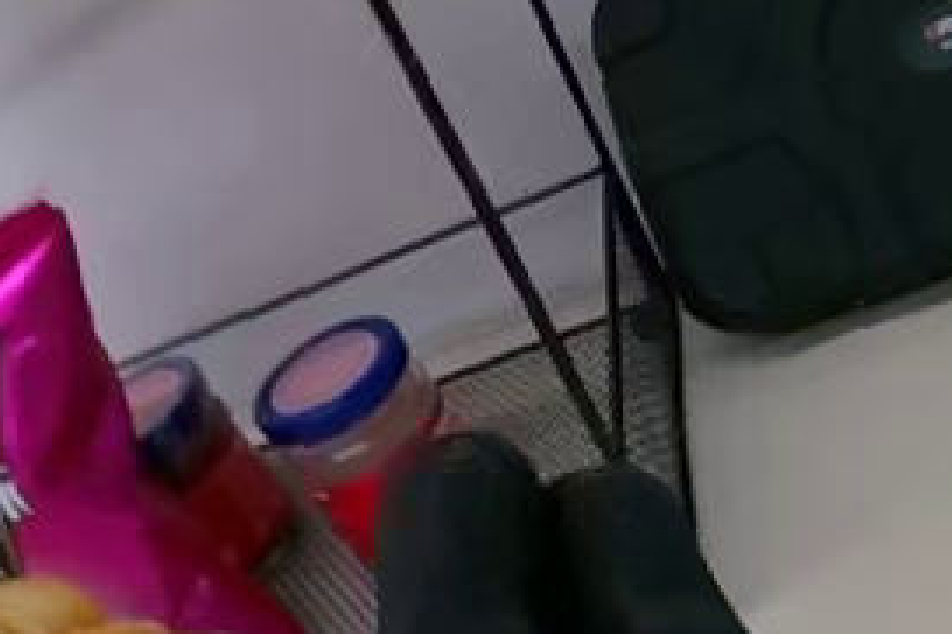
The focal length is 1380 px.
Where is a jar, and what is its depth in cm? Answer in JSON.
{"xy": [351, 404], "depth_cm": 44.5}
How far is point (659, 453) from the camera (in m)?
0.474
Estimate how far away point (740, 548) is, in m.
0.422
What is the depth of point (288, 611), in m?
0.513
